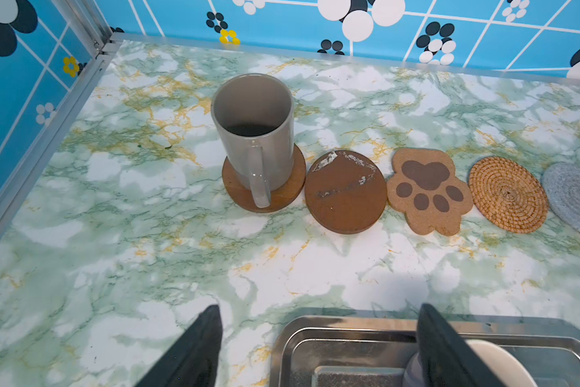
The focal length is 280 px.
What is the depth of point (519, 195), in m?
0.382
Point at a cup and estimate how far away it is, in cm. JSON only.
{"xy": [253, 101], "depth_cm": 31.1}
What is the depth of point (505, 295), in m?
0.322
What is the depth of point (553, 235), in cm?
36.1
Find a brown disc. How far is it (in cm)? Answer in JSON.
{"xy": [346, 183], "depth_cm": 36.6}
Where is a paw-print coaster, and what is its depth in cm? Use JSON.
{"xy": [428, 193], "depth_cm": 37.3}
